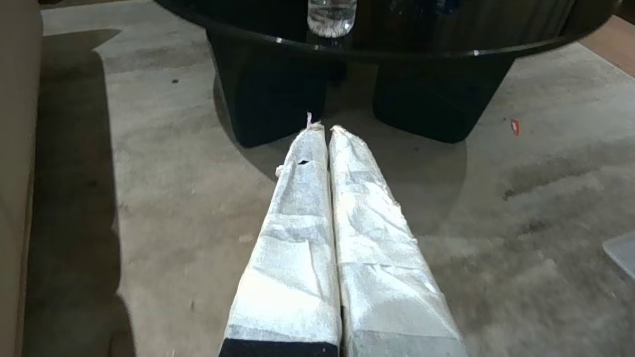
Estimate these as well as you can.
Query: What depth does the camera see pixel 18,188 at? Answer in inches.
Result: 27.5 inches
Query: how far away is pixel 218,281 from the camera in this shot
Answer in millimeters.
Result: 863 millimeters
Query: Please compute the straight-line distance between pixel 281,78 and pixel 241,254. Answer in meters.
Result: 0.384 meters
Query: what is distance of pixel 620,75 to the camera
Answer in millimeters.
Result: 1503 millimeters
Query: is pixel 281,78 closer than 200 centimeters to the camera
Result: Yes
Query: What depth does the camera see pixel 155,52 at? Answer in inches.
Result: 55.8 inches
